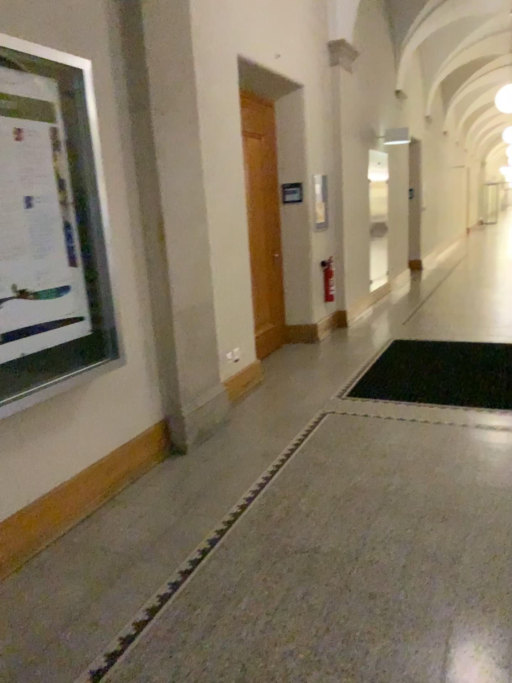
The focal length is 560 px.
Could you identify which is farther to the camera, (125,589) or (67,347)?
(67,347)

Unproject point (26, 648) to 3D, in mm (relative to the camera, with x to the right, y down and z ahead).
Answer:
(-803, 1106, 1986)

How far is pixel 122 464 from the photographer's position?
10.5 feet

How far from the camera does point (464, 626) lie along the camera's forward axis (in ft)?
6.54

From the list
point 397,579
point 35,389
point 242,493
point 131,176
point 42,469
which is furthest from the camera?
point 131,176

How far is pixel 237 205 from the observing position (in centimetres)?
438

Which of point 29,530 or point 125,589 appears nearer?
point 125,589

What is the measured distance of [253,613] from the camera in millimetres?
2098

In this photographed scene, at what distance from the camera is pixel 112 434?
314cm

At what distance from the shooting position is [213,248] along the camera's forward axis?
415 cm

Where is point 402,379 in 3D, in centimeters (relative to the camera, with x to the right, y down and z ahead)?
(128, 39, 488)

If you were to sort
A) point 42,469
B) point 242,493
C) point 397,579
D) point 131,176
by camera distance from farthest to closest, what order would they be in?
point 131,176 → point 242,493 → point 42,469 → point 397,579

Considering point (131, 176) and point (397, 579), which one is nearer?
point (397, 579)

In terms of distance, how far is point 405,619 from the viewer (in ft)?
6.66

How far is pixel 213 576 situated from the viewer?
91.3 inches

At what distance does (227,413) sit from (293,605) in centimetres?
220

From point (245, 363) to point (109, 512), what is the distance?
6.51ft

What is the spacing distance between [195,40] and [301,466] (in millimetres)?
2764

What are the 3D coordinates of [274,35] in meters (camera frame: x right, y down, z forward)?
(0.17, -2.61, 4.93)

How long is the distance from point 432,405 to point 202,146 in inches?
98.8

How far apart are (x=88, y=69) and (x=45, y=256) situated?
900 millimetres

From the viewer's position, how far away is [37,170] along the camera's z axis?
2.47 m

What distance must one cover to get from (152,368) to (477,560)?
2.05 metres
